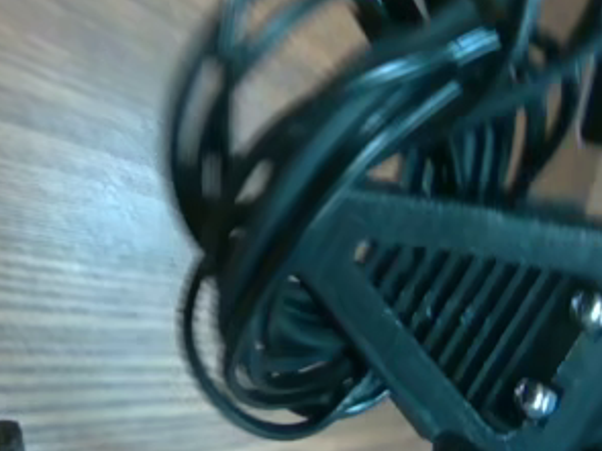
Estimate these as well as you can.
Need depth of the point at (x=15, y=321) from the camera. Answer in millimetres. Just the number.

253

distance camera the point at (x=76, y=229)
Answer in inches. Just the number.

10.6

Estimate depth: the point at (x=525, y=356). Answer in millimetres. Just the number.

137

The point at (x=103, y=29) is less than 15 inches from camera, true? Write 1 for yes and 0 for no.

1

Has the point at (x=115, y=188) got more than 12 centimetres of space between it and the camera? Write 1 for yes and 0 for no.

1

